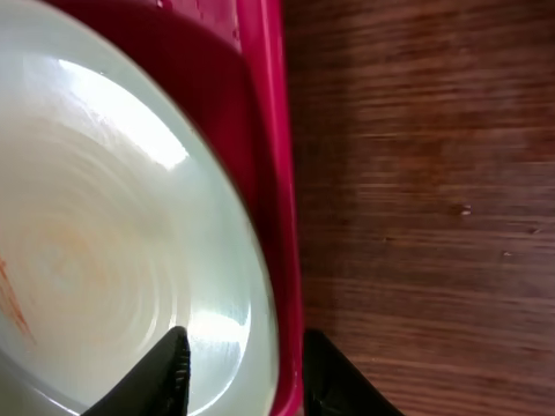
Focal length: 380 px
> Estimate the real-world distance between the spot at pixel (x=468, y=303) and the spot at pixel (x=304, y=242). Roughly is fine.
I'd say 2 in.
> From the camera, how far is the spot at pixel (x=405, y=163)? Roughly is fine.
4 in or so.
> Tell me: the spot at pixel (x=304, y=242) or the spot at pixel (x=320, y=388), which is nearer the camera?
The spot at pixel (x=320, y=388).
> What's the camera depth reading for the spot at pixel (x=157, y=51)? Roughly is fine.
Its depth is about 4 in.
